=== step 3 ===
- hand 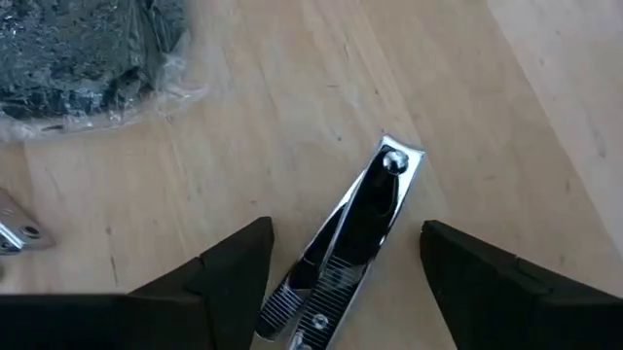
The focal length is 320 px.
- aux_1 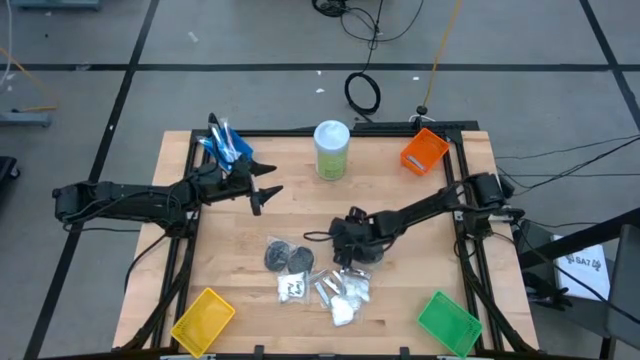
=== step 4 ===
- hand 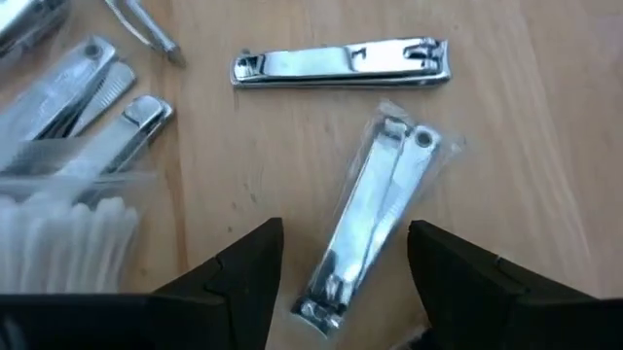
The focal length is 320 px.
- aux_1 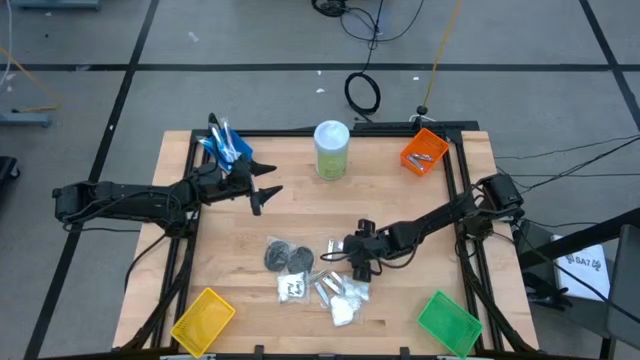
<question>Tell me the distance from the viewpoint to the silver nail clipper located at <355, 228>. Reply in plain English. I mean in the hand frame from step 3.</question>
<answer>It's about 9.7 cm away.</answer>
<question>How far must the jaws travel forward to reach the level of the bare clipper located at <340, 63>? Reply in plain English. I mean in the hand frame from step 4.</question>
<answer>About 2.2 cm.</answer>
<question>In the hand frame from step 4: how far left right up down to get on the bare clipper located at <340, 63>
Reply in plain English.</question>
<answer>Go 0.1 cm left and 5.4 cm up.</answer>
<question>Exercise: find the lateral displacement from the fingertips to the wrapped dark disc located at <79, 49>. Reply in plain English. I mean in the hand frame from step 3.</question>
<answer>Should be 8.8 cm left.</answer>
